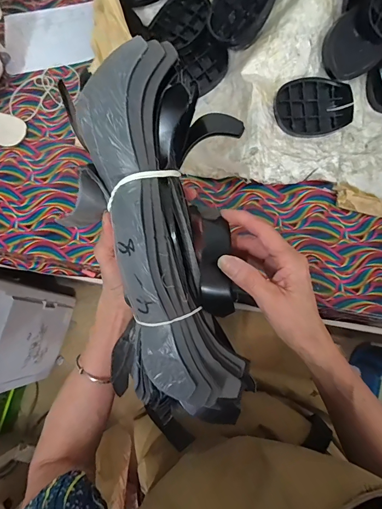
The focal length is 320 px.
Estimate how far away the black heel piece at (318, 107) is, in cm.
50.0
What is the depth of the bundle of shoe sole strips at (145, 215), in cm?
29.1
